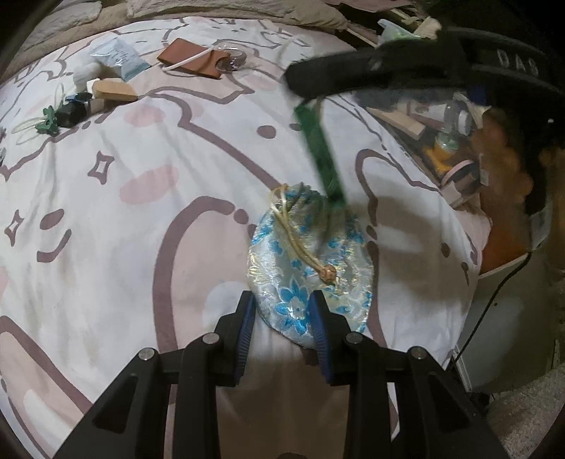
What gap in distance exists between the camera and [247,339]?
0.321 ft

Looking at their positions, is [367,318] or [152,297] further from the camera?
[367,318]

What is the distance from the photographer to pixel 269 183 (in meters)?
0.17

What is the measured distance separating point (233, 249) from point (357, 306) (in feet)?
0.30

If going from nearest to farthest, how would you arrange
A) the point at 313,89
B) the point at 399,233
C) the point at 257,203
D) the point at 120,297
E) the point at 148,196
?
the point at 313,89
the point at 120,297
the point at 148,196
the point at 257,203
the point at 399,233

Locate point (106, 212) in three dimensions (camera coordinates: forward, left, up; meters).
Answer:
(0.111, 0.118, 0.021)

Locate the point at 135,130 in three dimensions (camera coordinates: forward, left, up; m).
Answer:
(0.146, 0.133, 0.103)

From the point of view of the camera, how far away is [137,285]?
0.10m

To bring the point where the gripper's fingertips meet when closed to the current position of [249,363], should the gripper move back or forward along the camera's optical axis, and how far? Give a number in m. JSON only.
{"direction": "back", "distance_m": 0.022}

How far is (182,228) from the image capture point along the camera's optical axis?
12.9cm

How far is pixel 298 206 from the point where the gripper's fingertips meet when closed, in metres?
0.07

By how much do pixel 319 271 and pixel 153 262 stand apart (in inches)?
4.16

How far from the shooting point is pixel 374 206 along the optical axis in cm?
20.6

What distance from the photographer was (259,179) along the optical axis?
0.17m

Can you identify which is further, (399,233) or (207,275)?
(399,233)

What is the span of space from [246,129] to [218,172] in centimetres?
6.9

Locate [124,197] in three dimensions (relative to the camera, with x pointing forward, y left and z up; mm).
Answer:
(120, 108, 31)

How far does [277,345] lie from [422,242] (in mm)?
194

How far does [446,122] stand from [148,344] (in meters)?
0.47

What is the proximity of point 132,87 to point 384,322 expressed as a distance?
0.37 m

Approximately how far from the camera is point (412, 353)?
0.215ft

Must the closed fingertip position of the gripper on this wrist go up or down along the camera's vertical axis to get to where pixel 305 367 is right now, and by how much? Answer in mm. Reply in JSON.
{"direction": "down", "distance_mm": 42}

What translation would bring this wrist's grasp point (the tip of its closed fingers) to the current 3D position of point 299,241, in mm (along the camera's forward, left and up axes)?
(12, -13, 36)

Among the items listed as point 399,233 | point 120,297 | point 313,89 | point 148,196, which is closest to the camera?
point 313,89

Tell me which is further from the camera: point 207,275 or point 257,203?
point 257,203

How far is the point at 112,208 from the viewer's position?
0.373 feet

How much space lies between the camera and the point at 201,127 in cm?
17.4
